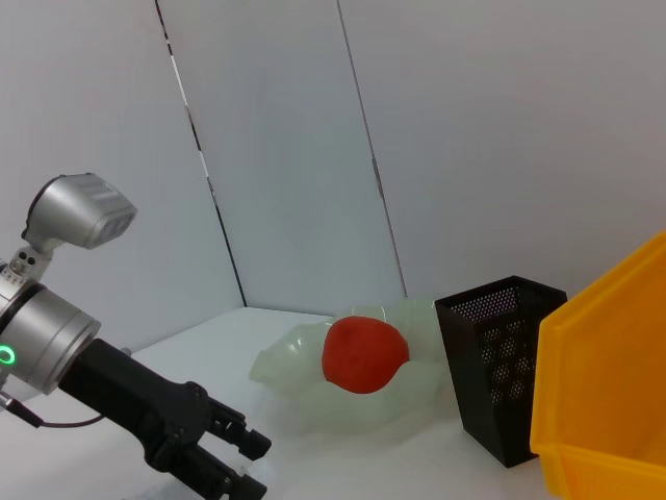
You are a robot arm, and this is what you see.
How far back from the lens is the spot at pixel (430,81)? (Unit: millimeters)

Close to 633mm.

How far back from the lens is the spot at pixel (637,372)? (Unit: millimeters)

Close to 417mm.

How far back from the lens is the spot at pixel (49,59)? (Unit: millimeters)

Close to 878mm.

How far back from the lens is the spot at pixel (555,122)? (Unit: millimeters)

Close to 548mm.

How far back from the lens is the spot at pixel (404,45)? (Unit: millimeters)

Close to 641mm.

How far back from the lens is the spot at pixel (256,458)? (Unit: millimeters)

Close to 502mm.

